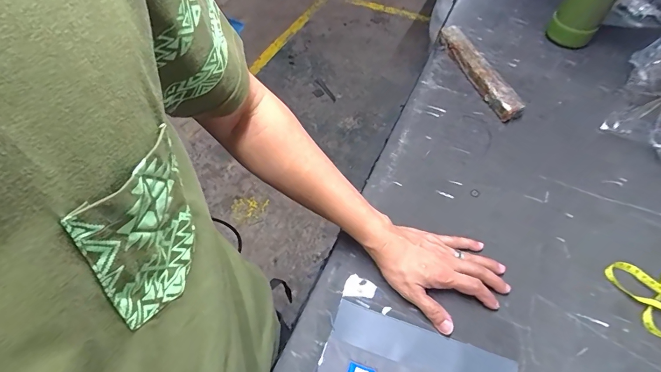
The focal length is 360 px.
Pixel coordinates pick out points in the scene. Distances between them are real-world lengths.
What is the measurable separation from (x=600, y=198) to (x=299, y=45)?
2194 millimetres

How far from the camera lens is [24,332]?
6.10 inches

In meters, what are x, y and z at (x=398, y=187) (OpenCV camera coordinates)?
(0.109, 0.003, 0.569)

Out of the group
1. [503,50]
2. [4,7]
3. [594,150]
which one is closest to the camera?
[4,7]

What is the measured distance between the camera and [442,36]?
766 mm

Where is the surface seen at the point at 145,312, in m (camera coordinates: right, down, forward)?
(-0.110, 0.076, 0.213)

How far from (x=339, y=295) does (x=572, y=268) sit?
336 millimetres

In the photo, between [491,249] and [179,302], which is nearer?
[179,302]

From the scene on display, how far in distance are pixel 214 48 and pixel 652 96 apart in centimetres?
72.1

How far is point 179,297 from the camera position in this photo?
244 millimetres

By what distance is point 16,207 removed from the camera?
0.465 ft

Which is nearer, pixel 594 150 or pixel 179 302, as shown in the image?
pixel 179 302

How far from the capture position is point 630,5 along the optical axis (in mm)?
884

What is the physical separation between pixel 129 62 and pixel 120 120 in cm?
3.1

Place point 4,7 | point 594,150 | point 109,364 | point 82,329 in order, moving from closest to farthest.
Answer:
point 4,7
point 82,329
point 109,364
point 594,150

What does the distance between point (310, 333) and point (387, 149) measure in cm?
32.0

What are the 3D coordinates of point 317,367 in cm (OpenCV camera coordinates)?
(-1.5, 20.9, 41.0)

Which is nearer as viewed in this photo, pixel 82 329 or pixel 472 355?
pixel 82 329

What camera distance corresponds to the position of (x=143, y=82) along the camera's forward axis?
0.19 meters

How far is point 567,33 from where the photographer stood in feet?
2.54

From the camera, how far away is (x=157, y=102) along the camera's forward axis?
0.21 meters

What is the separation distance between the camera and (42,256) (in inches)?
5.97

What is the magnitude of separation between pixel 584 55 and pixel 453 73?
32.8cm
